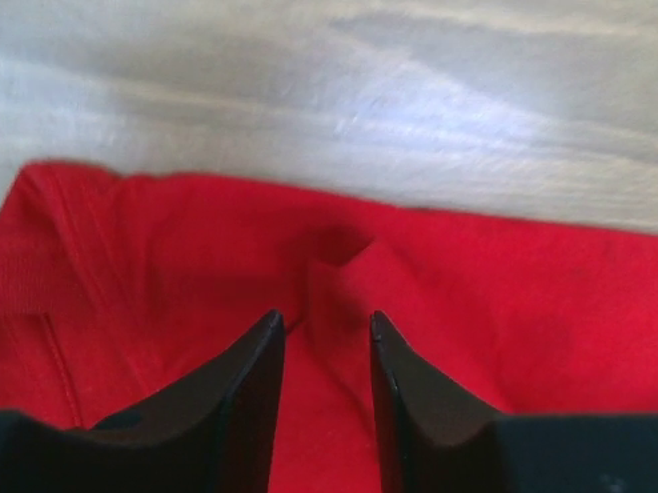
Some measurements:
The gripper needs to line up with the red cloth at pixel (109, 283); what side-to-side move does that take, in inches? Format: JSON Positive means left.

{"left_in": 2.5}

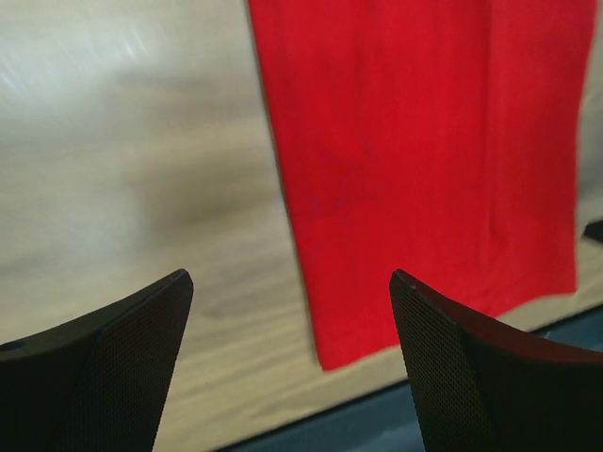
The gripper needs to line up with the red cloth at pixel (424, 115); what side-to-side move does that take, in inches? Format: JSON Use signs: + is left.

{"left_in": -3.1}

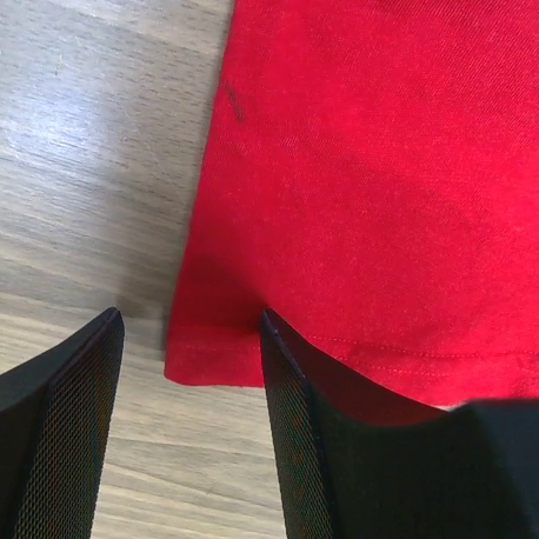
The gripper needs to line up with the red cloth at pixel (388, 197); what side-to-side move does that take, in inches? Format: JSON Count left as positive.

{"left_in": -2.3}

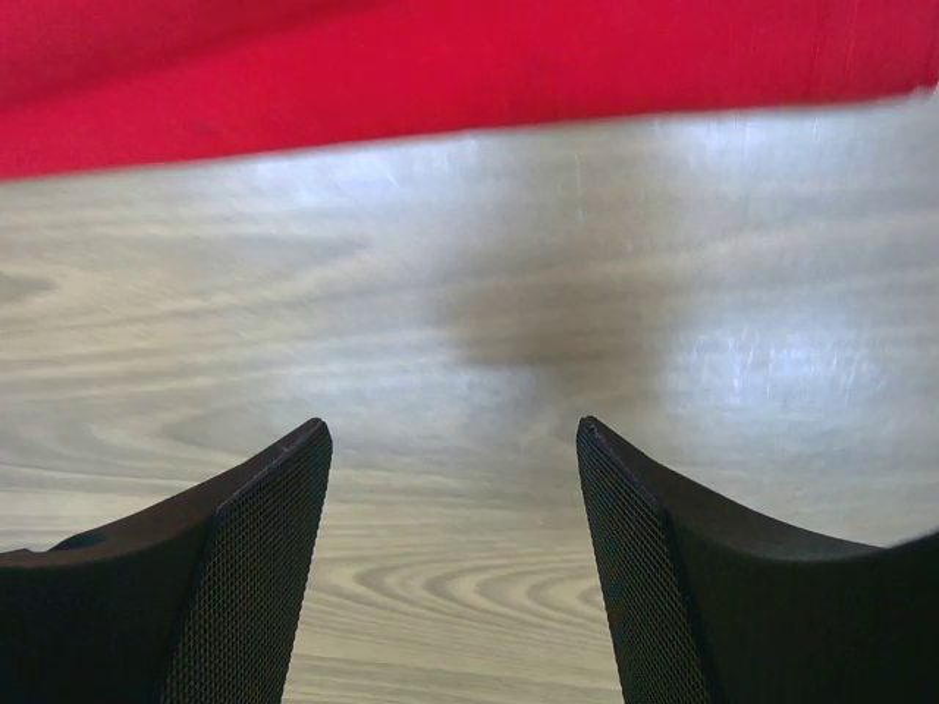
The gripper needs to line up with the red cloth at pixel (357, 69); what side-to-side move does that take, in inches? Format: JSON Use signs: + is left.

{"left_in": 1.1}

